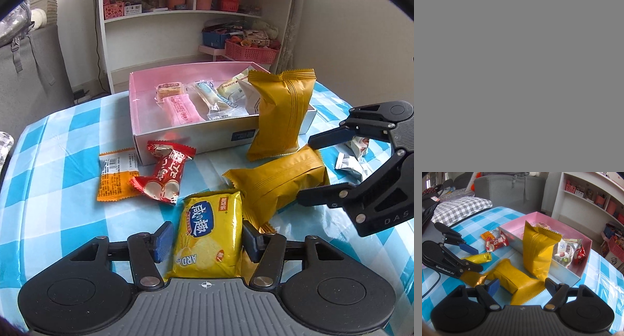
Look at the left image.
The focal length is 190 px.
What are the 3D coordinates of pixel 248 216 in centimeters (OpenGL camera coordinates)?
(3.7, -3.3, -17.1)

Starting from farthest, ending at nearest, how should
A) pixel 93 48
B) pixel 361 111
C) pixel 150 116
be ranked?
1. pixel 93 48
2. pixel 150 116
3. pixel 361 111

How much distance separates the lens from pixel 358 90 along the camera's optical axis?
69.4 centimetres

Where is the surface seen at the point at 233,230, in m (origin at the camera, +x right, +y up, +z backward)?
(0.019, -0.035, -0.131)

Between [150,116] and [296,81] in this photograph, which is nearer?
[296,81]

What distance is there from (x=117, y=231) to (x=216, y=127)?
14.8 centimetres

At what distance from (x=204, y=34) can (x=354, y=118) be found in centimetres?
124.3

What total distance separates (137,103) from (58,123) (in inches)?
5.96

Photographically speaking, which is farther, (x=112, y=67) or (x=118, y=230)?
(x=112, y=67)

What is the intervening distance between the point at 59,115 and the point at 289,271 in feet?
1.389

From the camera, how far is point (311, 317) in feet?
0.130

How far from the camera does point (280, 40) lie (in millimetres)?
874

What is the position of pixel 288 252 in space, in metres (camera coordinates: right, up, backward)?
(0.042, -0.038, -0.089)

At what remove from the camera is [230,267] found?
11.7 centimetres

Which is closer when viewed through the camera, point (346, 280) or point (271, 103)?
point (346, 280)

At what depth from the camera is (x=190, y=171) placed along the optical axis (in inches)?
8.46

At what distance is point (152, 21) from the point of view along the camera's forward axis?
820 millimetres

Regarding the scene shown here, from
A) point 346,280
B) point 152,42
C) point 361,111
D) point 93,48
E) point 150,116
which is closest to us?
point 346,280

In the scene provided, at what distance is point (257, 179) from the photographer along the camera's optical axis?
0.568 feet

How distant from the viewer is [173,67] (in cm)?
30.7

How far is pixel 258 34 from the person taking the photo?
826mm

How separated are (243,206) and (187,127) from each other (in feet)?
0.318

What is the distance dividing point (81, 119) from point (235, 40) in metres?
0.981
